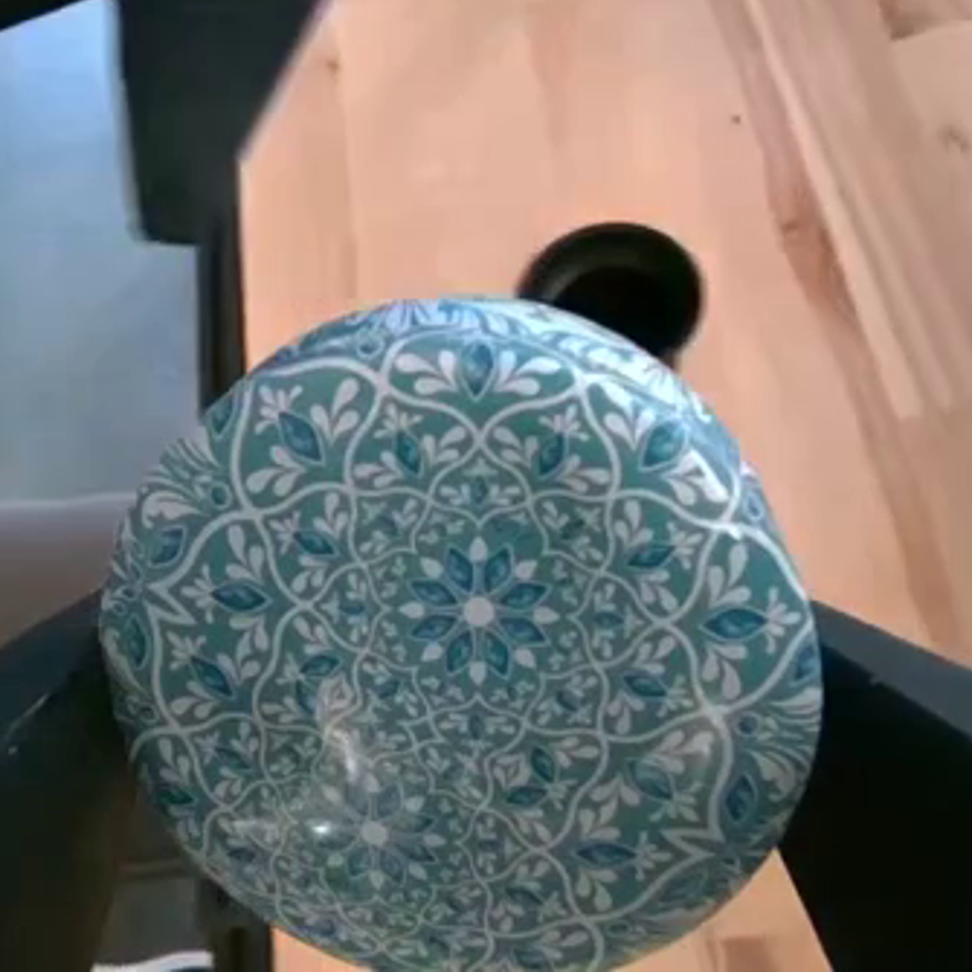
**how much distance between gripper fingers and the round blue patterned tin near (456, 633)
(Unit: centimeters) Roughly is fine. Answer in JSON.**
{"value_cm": 3}

